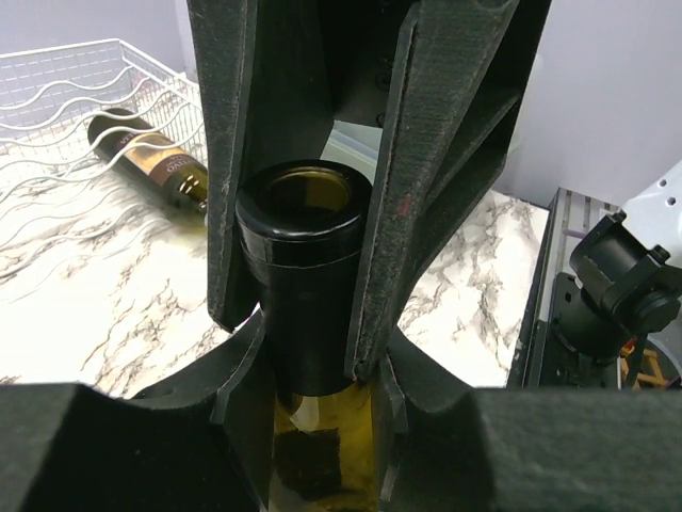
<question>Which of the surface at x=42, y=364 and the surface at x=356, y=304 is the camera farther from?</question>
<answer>The surface at x=42, y=364 is farther.</answer>
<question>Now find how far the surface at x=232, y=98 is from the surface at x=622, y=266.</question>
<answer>Best guess: 36.3cm.</answer>
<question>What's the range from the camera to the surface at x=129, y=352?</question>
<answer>I'd estimate 37.8cm.</answer>
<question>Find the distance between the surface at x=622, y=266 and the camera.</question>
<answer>Roughly 34.3cm.</answer>
